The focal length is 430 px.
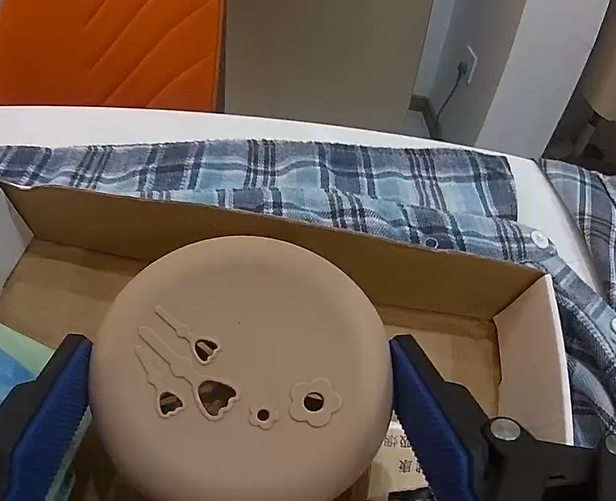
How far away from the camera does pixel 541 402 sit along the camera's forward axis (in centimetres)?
13.9

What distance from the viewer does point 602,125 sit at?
144.7cm

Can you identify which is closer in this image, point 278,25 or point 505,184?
point 505,184

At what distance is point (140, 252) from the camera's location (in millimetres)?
179

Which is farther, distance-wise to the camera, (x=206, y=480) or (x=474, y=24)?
(x=474, y=24)

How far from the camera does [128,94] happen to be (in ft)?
1.419

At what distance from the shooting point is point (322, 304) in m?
0.111

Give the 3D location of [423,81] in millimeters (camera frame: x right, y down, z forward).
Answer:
(434, -597, 1448)

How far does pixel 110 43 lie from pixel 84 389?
1.431 feet

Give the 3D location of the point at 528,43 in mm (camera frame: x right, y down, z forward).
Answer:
(559, -481, 868)

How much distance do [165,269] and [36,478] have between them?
0.210 ft

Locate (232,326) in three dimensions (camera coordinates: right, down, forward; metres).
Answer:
(-0.019, 0.019, 0.107)

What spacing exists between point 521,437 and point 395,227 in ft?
0.508

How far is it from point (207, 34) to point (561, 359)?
378 mm

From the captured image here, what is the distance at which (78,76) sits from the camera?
44.4 cm

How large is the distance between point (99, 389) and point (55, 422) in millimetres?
18

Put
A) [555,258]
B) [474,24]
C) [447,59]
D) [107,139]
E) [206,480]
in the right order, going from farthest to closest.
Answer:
[447,59], [474,24], [107,139], [555,258], [206,480]

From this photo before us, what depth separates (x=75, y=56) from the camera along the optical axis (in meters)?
0.425

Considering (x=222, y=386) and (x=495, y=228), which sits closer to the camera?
(x=222, y=386)

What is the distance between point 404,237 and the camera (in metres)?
0.217

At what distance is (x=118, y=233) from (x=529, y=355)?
17.8cm

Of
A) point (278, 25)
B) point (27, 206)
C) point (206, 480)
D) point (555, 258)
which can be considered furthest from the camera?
point (278, 25)

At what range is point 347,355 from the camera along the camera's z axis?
0.347 ft
